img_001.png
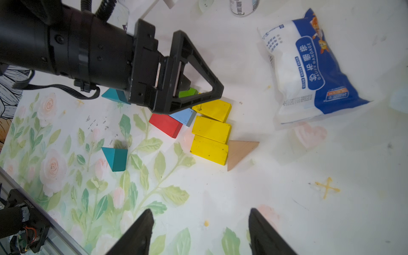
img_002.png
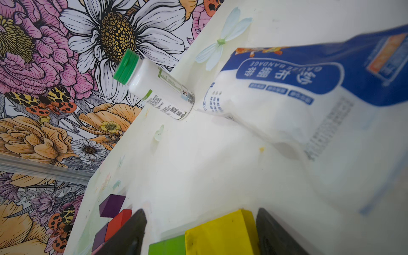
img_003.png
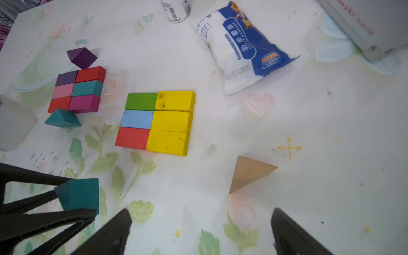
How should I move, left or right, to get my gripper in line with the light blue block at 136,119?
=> Left, judging by the image.
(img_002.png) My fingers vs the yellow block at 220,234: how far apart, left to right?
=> 0.014 m to the right, roughly.
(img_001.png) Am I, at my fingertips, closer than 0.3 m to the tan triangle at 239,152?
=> yep
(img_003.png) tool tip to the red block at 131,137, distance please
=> Looks like 0.178 m.
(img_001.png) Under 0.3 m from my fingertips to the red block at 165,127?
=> yep
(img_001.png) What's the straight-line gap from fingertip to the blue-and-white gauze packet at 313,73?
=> 0.206 m from the fingertips.
